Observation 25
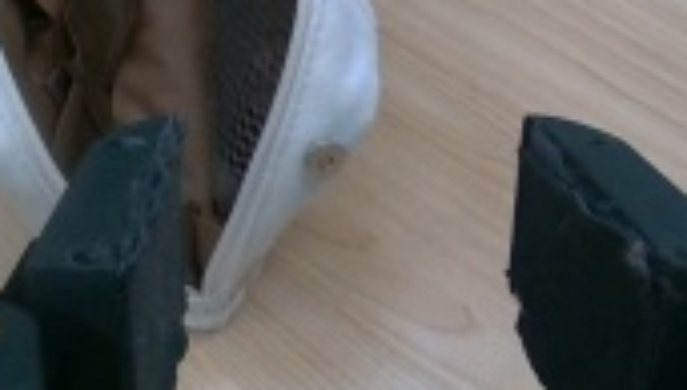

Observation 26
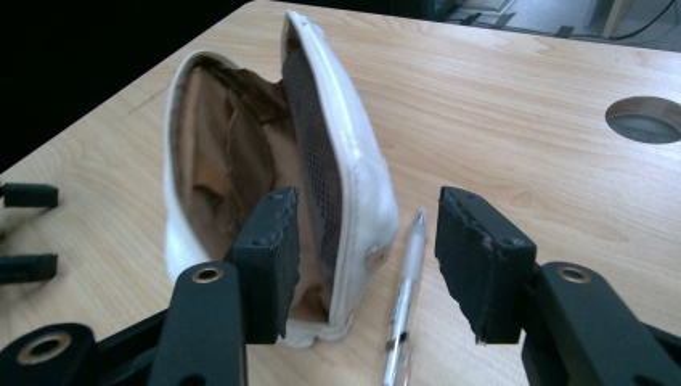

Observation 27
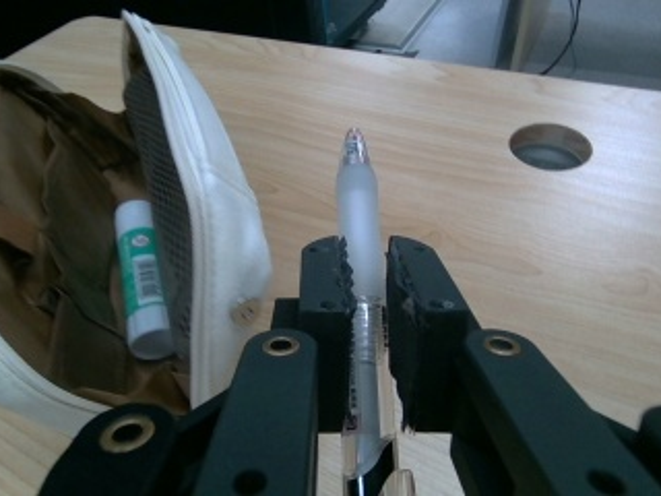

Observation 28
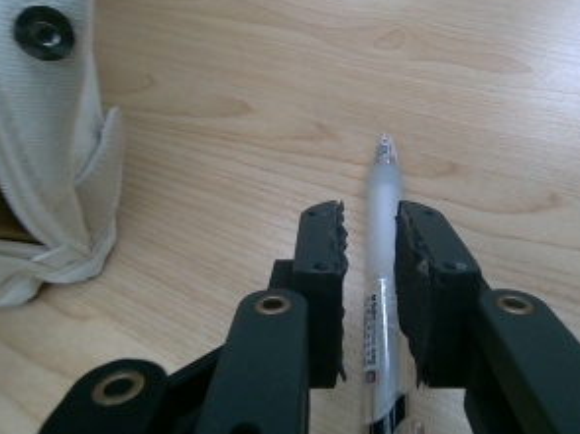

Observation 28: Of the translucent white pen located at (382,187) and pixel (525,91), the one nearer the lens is the translucent white pen located at (382,187).
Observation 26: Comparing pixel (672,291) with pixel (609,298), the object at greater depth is pixel (672,291).
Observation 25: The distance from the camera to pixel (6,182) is 0.204 meters.
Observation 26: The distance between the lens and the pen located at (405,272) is 0.214 meters.
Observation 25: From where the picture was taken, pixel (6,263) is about 0.284 meters away.
